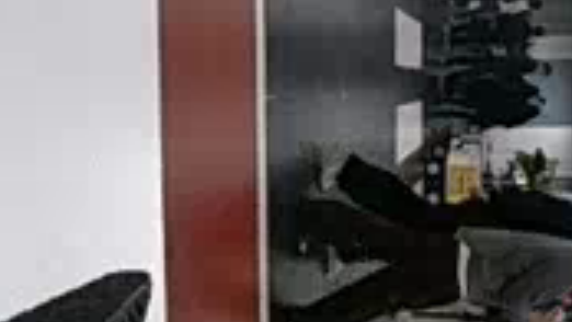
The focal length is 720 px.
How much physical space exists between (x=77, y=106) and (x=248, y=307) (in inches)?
106.90

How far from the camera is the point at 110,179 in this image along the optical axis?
48.0 centimetres

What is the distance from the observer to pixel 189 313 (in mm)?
2559

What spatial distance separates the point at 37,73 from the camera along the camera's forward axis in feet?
1.341

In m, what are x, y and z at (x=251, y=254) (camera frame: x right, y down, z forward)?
(-0.127, 0.389, 3.130)

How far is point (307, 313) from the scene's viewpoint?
3.679 metres

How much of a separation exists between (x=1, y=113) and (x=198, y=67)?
2.233 meters

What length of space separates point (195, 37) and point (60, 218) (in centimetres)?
218.2

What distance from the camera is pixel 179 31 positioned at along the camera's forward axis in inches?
95.56

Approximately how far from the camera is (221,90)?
109.44 inches

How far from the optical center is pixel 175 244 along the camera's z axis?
245.9 cm

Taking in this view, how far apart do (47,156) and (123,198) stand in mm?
82

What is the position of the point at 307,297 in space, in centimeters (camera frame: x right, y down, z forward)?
(13.2, 71.9, 390.8)

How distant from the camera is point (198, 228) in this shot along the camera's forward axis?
2.624 meters

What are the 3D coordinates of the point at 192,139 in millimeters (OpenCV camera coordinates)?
(-305, -78, 2554)

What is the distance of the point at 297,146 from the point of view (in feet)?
12.069
